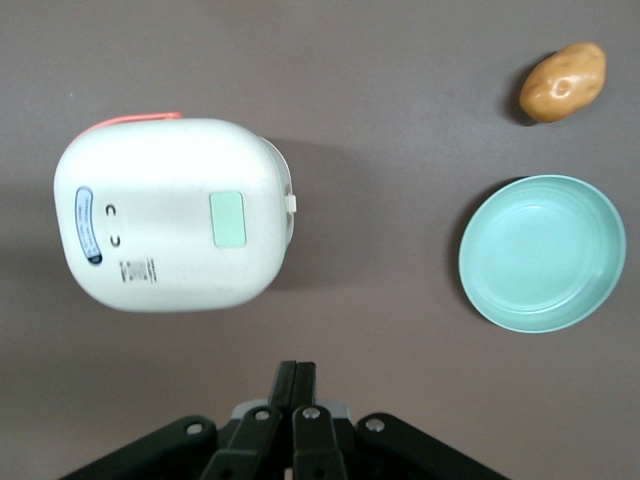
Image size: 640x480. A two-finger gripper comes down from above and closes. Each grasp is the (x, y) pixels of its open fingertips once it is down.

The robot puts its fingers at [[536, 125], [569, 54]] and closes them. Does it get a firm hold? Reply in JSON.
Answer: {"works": false, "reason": "finger_hits_object"}

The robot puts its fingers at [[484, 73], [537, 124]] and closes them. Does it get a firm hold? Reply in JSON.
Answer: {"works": false, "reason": "slips"}

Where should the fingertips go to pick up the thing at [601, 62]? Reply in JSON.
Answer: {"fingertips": [[539, 51], [574, 121]]}

